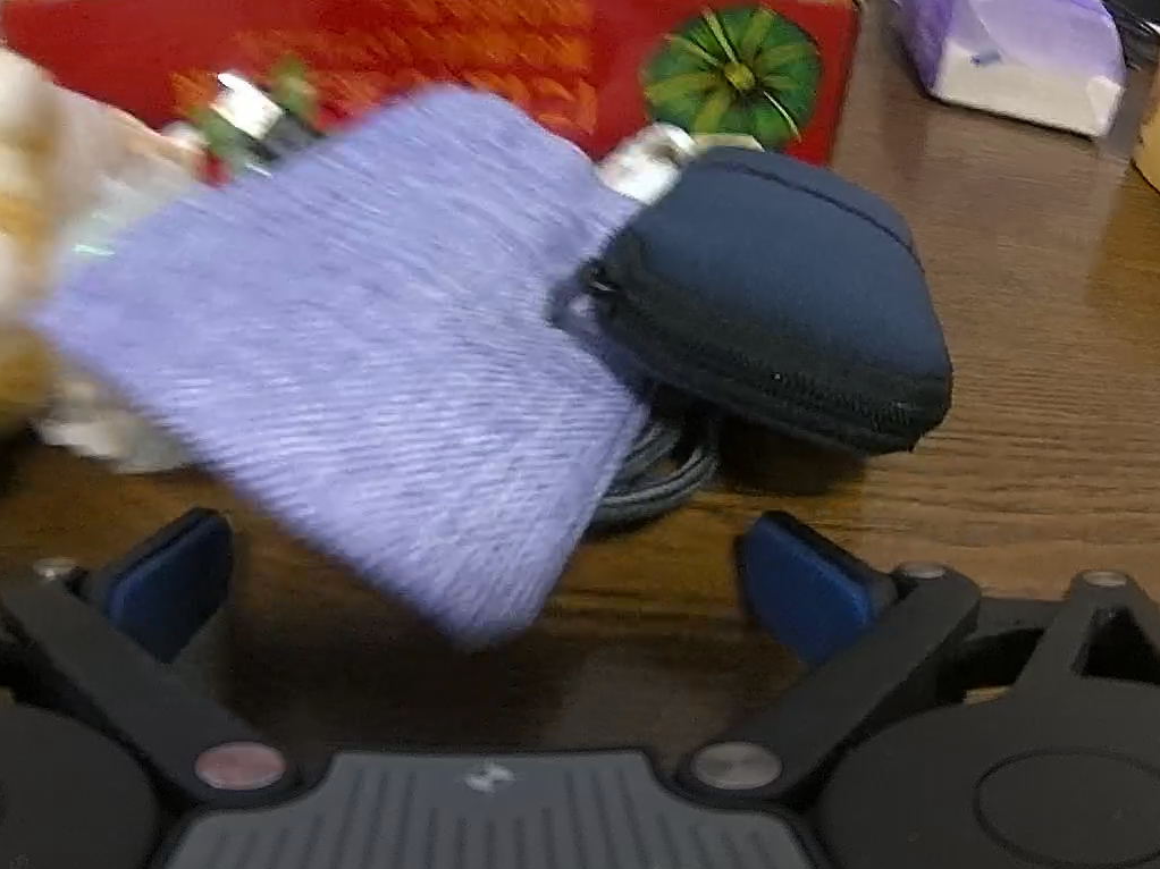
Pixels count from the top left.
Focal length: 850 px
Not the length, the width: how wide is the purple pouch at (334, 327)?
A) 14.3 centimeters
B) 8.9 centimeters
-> B
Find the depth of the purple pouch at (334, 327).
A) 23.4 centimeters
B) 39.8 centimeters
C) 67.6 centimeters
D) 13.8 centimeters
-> D
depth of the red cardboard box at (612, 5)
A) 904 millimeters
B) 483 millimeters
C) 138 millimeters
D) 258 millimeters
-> D
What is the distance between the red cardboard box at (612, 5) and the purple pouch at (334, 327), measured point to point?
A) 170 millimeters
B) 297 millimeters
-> A
